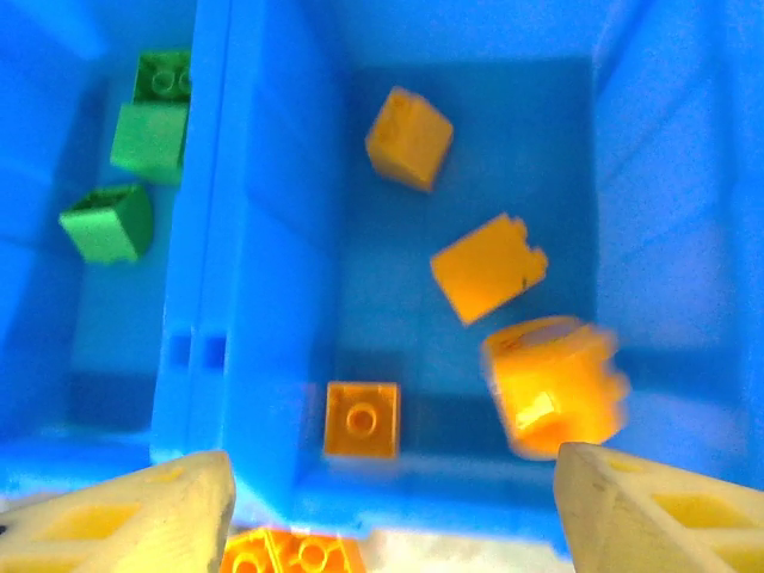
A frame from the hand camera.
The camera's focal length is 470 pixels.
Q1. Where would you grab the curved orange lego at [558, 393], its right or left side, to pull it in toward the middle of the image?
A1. left

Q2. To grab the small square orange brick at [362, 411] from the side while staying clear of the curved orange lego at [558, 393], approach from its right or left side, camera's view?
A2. left

